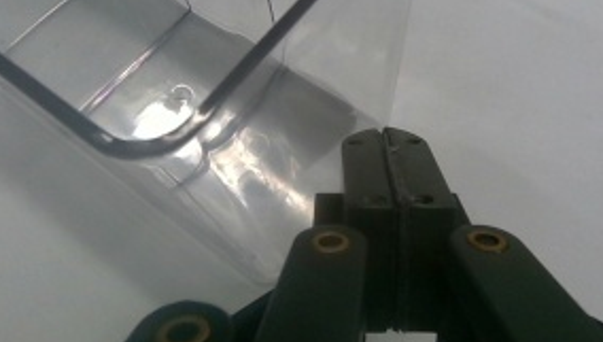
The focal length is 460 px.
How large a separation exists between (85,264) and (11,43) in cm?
8.7

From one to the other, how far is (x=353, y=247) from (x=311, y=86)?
8.7 centimetres

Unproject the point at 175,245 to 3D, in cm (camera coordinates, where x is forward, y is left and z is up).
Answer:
(13.3, 3.5, -2.0)

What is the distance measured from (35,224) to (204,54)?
72 mm

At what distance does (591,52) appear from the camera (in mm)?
146

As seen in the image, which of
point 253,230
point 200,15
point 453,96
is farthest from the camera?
point 200,15

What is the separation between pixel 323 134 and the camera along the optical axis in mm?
138

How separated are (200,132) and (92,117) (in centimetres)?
3.5

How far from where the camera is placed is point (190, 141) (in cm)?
14.7

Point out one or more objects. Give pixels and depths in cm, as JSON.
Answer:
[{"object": "container", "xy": [315, 47], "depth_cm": 15.7}]

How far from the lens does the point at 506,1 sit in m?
0.157

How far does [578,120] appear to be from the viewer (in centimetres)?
13.7

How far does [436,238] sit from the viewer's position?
76mm

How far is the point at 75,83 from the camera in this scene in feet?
0.513

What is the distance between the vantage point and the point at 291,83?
149mm

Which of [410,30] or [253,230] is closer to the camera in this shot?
[253,230]

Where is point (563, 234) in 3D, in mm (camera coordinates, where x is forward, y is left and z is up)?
(124, -73, -18)

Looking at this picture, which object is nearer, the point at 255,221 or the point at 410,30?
the point at 255,221
